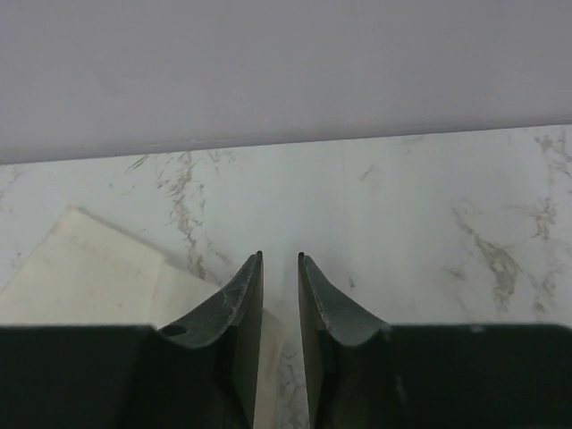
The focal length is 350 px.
The depth at pixel [225, 224] is 20.1 cm.
The Euclidean distance from pixel [97, 183] to pixel [68, 295] measures 7.6 cm.
Measured in 3D, the distance from pixel [270, 296] to pixel [145, 30] is 14.0 cm.
Behind pixel [270, 296], at a greater camera distance, sits pixel [131, 114], by 3.4 cm.
Out of pixel [68, 295] and pixel [97, 183], closest to the camera is pixel [68, 295].
distance from pixel [225, 224] to pixel [193, 164] is roughly 5.3 cm
